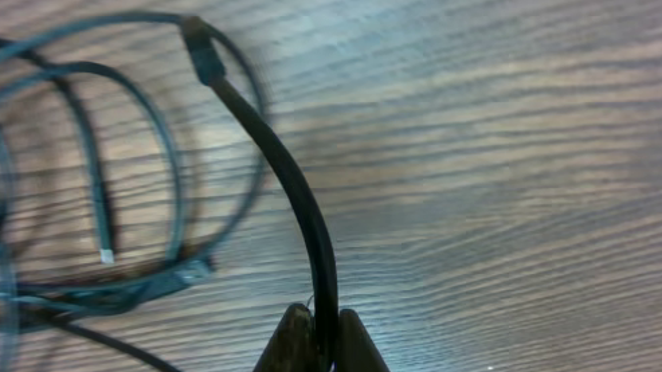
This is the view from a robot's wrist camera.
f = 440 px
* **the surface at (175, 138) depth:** 19.7 centimeters
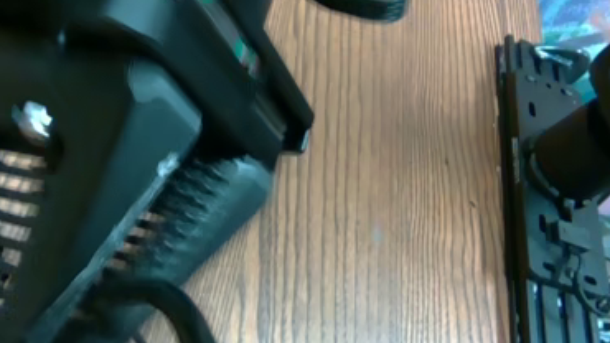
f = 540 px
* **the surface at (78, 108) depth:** 8.9 centimeters
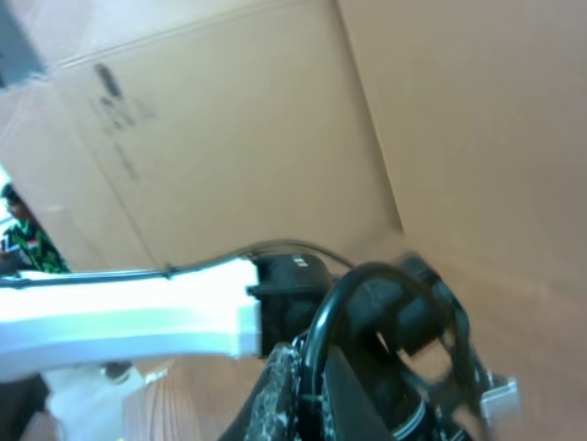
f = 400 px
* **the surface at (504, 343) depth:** 62.8 centimeters
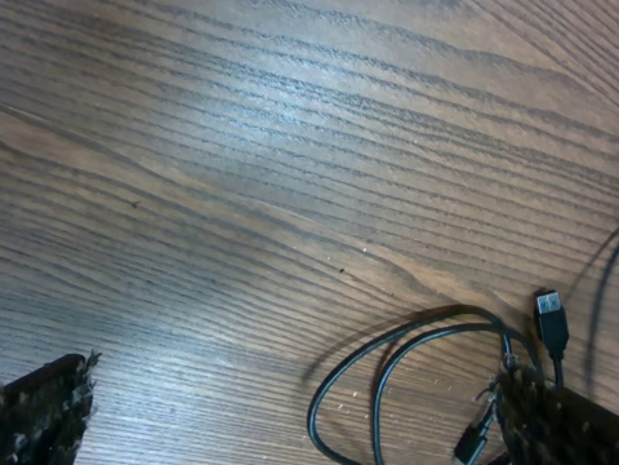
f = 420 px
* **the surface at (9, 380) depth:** 18.1 centimeters
